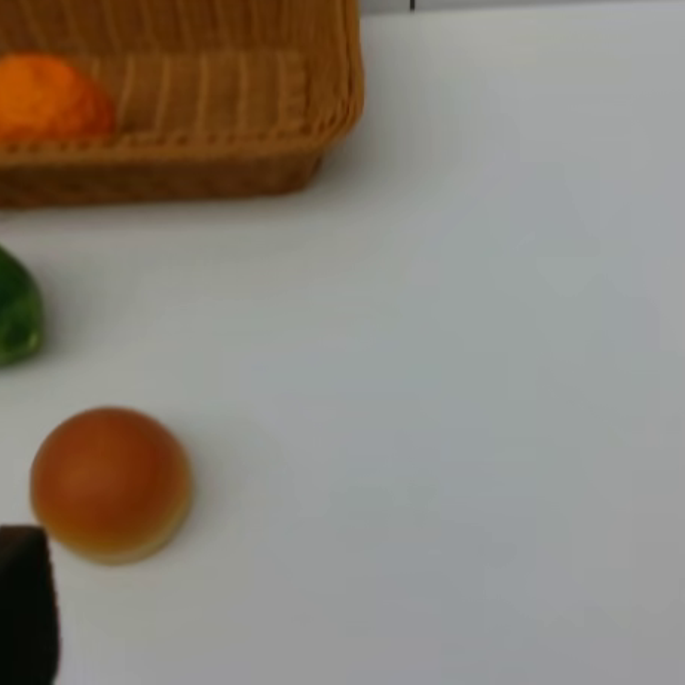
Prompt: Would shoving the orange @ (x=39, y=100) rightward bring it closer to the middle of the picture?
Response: yes

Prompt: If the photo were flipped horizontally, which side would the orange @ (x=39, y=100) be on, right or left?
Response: right

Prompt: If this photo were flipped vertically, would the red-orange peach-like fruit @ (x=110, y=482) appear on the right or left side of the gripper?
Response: left

